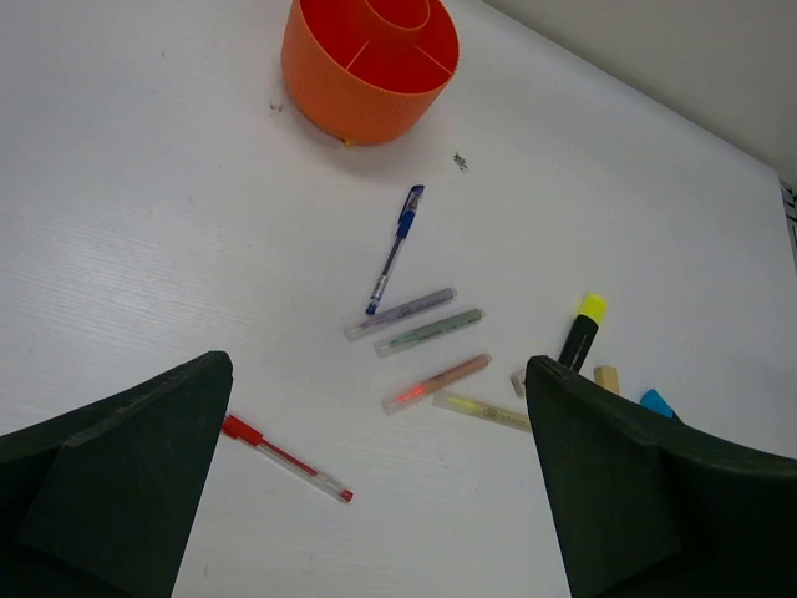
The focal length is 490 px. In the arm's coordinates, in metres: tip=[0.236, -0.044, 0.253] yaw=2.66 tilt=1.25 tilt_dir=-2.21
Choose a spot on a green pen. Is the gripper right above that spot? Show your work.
Green pen: at (391, 345)
Spot straight below the gripper: (249, 425)
Offset right in the picture ≈ 0.114 m
Offset up in the picture ≈ 0.073 m
Picture right, in the arm's axes = (cos(yaw), sin(yaw)) = (cos(2.66), sin(2.66)) = (-0.886, 0.463)
Picture up, in the arm's axes = (-sin(yaw), cos(yaw)) = (-0.463, -0.886)
Move = offset right × picture right + offset up × picture up = 0.114 × (-0.886, 0.463) + 0.073 × (-0.463, -0.886) = (-0.135, -0.012) m
New position = tip + move = (0.236, -0.044) + (-0.135, -0.012) = (0.101, -0.056) m
Length of the move = √((-0.135)² + (-0.012)²) = 0.136 m
Lined up (within 0.02 m)? 0.136 ≥ 0.02, so no
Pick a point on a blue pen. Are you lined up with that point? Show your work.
Blue pen: at (411, 206)
Spot straight below the gripper: (249, 425)
Offset right in the picture ≈ 0.133 m
Offset up in the picture ≈ 0.214 m
Picture right, in the arm's axes = (cos(yaw), sin(yaw)) = (cos(2.66), sin(2.66)) = (-0.886, 0.463)
Picture up, in the arm's axes = (-sin(yaw), cos(yaw)) = (-0.463, -0.886)
Move = offset right × picture right + offset up × picture up = 0.133 × (-0.886, 0.463) + 0.214 × (-0.463, -0.886) = (-0.217, -0.128) m
New position = tip + move = (0.236, -0.044) + (-0.217, -0.128) = (0.019, -0.172) m
Length of the move = √((-0.217)² + (-0.128)²) = 0.252 m
Lined up (within 0.02 m)? 0.252 ≥ 0.02, so no
